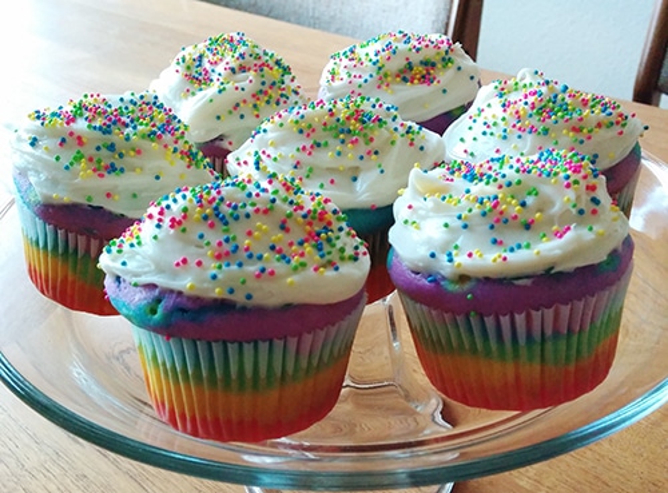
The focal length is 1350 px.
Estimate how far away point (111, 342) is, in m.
0.43
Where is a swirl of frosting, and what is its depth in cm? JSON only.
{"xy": [243, 246], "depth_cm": 37.1}
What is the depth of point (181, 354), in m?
0.38
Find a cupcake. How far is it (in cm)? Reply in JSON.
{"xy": [239, 305], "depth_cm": 36.5}
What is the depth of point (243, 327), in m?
0.37
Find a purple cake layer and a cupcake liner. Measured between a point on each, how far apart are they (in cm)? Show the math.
Purple cake layer: at (219, 313), depth ≈ 36.5 cm
Cupcake liner: at (519, 349), depth ≈ 39.4 cm
Difference across the image ≈ 8.5 cm
Depth difference = 39.4 − 36.5 = 2.9 cm
Straight-line distance = √(difference across the image² + depth difference²) = √(8.5² + 2.9²) = 9.0 cm
